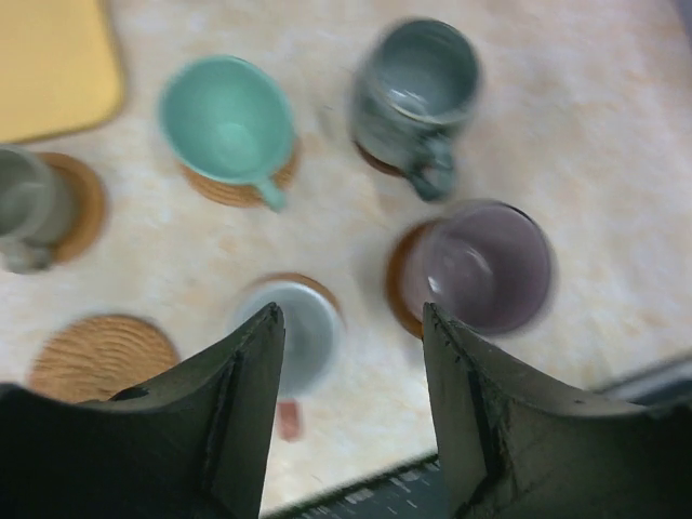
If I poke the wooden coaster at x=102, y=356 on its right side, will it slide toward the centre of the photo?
No.

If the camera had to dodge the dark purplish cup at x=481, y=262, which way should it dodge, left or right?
Left.

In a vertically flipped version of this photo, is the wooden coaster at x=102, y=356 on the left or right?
Left.

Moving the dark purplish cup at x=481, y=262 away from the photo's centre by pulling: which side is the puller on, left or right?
Right.

